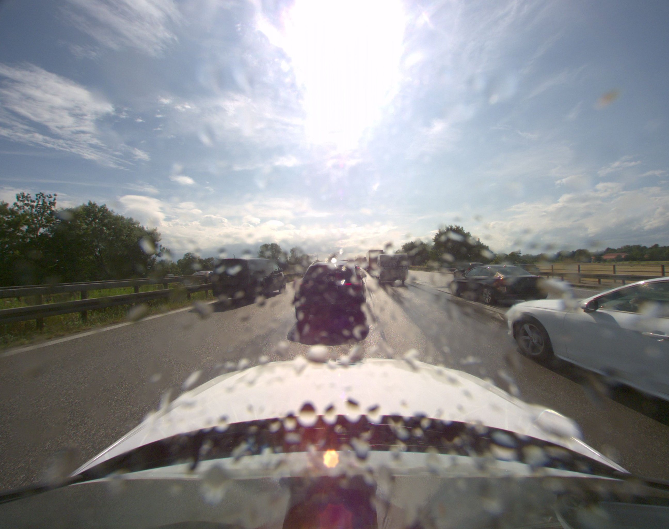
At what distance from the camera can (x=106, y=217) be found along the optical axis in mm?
29893

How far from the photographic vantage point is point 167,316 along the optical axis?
808cm

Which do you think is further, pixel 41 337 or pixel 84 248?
pixel 84 248

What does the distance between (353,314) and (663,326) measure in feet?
14.7

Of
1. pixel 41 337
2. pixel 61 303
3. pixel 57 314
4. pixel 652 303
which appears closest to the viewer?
pixel 652 303

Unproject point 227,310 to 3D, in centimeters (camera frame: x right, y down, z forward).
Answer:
(-402, 167, 896)

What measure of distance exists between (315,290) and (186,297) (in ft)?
26.7

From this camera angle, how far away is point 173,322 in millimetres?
6941

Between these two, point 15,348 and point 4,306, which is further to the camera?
point 4,306

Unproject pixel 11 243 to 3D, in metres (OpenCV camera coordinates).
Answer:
(-31.00, -1.79, 23.67)

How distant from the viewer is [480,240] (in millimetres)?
49650

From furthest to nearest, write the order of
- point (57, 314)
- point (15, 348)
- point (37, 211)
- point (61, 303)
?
point (37, 211), point (61, 303), point (57, 314), point (15, 348)

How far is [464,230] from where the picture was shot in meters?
49.5

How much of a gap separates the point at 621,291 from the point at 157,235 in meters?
48.0

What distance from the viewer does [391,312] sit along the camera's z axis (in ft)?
25.9

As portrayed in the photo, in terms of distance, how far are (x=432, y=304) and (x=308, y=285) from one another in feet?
17.7

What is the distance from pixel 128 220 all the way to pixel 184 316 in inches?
1328

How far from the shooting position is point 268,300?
11.3 metres

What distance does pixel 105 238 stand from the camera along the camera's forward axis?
29.0 m

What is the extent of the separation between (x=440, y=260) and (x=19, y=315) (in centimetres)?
5992

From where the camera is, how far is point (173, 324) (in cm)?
677

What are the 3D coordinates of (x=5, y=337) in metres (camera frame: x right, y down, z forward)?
(-7.20, 1.58, 5.39)

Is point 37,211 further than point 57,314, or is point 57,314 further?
point 37,211
